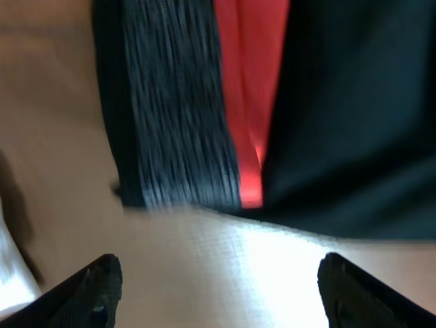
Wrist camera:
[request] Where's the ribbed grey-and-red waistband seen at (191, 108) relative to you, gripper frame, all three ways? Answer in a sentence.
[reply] Shift 0.011 m left, 0.040 m up and 0.046 m forward.
